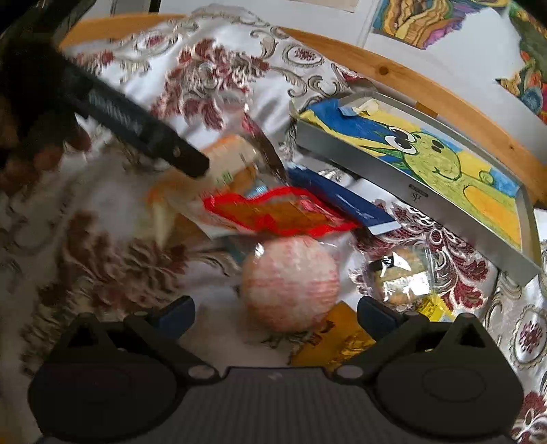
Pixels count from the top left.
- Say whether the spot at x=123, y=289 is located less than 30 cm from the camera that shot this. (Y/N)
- Y.
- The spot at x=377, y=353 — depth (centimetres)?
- 6.3 cm.
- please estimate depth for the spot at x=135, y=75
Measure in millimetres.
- 278 mm.
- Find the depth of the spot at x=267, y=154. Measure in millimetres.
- 238 mm.
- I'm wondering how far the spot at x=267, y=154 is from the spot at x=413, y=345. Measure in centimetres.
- 21.2 cm.
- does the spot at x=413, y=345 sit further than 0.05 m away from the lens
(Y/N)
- Y.
